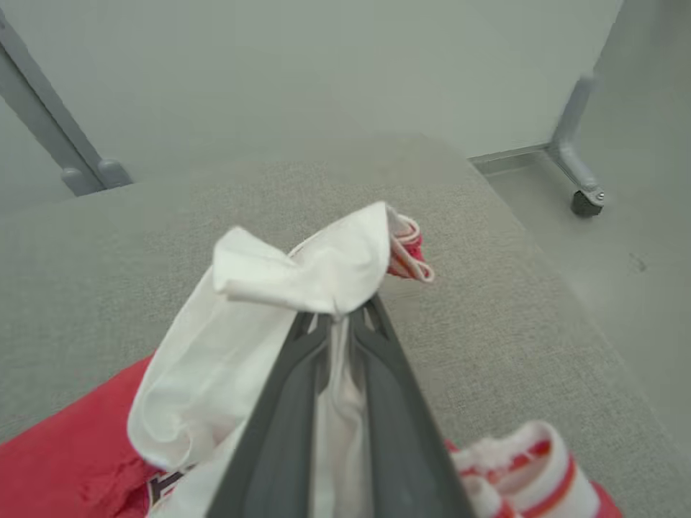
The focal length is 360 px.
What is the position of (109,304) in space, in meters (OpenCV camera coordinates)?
(-0.186, 0.036, 0.267)

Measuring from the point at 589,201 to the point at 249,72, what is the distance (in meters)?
0.740

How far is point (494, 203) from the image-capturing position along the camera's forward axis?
1.131ft

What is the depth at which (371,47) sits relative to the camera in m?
0.586

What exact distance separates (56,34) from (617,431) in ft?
2.437

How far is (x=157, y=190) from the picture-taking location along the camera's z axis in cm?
36.1

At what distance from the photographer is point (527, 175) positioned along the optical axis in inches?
37.26

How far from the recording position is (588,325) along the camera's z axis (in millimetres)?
265

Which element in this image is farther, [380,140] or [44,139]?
[44,139]

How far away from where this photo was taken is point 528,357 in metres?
0.246

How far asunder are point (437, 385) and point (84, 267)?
0.985ft

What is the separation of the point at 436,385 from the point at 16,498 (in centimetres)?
24.4

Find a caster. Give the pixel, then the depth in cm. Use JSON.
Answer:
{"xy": [585, 206], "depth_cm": 80.1}

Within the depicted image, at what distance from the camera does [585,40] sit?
0.678 meters

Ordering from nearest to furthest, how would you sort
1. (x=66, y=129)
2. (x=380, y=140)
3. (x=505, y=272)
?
1. (x=505, y=272)
2. (x=380, y=140)
3. (x=66, y=129)

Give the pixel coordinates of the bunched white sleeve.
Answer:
(270,287)

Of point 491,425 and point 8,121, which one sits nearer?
point 491,425

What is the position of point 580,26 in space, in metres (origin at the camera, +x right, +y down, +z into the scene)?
(0.430, -0.426, 0.651)

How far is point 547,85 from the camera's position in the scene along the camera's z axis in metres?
0.738
